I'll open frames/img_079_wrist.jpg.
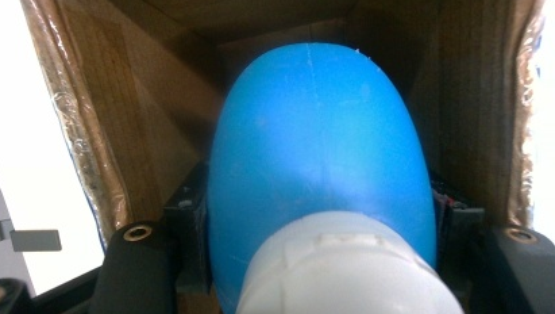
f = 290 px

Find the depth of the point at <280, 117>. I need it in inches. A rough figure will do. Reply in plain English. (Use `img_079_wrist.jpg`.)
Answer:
3 inches from the camera.
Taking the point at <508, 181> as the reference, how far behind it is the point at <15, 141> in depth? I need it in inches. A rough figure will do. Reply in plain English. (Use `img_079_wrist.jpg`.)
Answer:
About 8 inches.
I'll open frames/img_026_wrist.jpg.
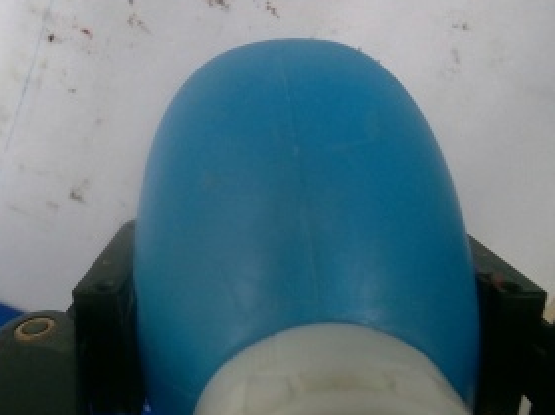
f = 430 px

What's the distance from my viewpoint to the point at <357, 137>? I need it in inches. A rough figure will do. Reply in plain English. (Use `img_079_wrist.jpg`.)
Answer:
Looks like 3 inches.
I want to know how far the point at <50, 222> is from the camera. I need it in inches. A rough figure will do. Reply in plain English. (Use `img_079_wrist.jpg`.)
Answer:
11 inches.
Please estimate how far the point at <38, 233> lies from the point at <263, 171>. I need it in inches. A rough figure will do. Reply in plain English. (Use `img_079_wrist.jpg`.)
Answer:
Close to 12 inches.
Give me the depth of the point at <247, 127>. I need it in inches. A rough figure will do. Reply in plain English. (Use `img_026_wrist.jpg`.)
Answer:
That's 3 inches.
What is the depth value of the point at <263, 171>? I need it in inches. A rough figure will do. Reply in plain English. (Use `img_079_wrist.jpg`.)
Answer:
About 3 inches from the camera.
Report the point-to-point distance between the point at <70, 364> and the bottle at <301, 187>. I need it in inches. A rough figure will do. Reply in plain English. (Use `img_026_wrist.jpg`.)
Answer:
It's about 2 inches.
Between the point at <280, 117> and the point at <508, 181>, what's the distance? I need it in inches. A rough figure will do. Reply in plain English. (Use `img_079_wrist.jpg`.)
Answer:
That's roughly 2 inches.
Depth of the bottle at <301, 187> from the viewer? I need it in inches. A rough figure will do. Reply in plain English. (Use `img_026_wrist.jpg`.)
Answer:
Maybe 3 inches.
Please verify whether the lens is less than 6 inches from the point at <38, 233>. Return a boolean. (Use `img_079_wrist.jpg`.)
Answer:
False
